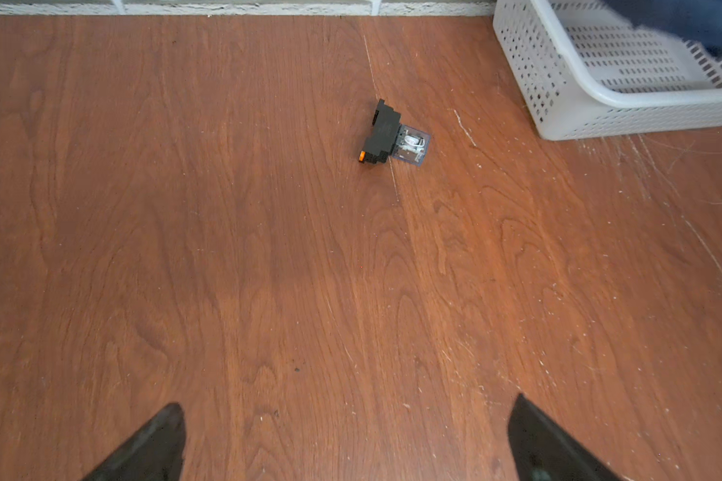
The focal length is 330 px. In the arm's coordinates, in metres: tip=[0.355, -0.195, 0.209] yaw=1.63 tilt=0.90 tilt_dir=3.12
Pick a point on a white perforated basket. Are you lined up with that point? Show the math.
White perforated basket: at (608, 98)
Going straight down, the gripper lands at: (319, 397)
Gap right in the image ≈ 0.266 m
Gap up in the image ≈ 0.241 m
Image right, in the arm's axes = (cos(yaw), sin(yaw)) = (cos(1.63), sin(1.63)) = (-0.059, 0.998)
Image up, in the arm's axes = (-sin(yaw), cos(yaw)) = (-0.998, -0.059)
Move = gap right · image right + gap up · image up = 0.266 · (-0.059, 0.998) + 0.241 · (-0.998, -0.059) = (-0.256, 0.251) m
New position = tip + move = (0.355, -0.195) + (-0.256, 0.251) = (0.099, 0.056) m
Distance to move = √((-0.256)² + 0.251²) = 0.359 m
Lined up (within 0.02 m)? 0.359 ≥ 0.02, so no
